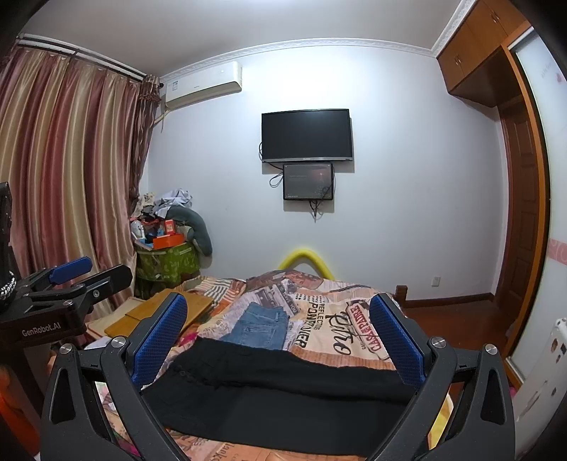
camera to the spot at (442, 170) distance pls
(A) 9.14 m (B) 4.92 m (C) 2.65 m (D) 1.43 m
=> (D) 1.43 m
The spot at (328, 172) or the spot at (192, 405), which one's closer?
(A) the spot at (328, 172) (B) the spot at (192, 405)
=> (B) the spot at (192, 405)
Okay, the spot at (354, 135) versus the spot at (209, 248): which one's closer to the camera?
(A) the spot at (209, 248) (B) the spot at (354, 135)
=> (B) the spot at (354, 135)
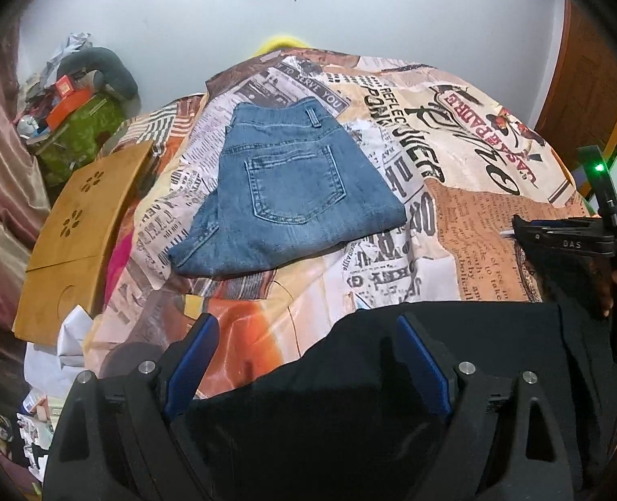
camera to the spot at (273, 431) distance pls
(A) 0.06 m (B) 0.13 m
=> (B) 0.13 m
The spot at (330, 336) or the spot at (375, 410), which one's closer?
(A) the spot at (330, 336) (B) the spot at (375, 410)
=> (B) the spot at (375, 410)
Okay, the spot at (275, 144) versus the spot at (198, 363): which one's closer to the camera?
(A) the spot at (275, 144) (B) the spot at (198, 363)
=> (B) the spot at (198, 363)
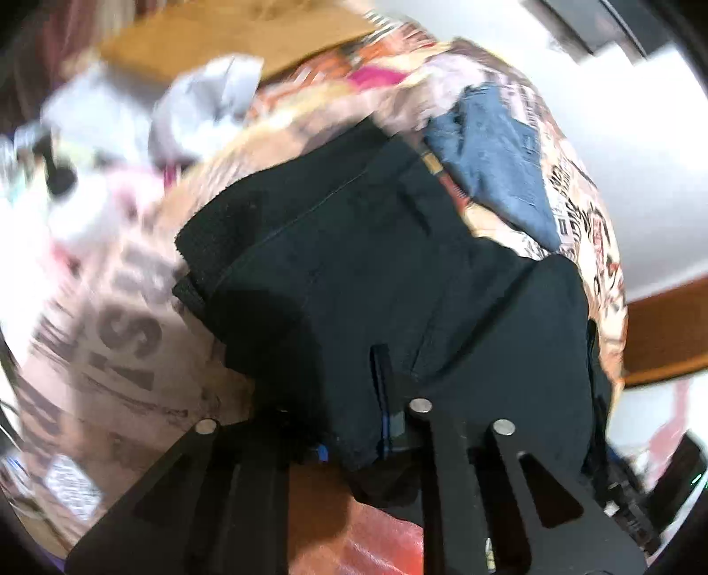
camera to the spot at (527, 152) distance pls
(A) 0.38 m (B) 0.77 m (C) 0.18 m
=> (A) 0.38 m
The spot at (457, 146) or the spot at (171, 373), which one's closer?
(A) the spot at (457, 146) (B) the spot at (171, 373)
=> (B) the spot at (171, 373)
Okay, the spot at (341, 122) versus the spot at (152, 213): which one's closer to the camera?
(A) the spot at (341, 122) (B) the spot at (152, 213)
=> (B) the spot at (152, 213)
